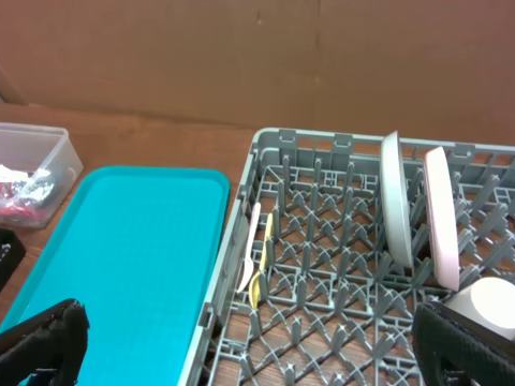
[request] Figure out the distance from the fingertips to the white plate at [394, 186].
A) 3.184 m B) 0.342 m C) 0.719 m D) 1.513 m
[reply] B
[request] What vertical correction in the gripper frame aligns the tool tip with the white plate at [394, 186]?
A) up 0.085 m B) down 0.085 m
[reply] B
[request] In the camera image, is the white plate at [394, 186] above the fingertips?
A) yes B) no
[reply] A
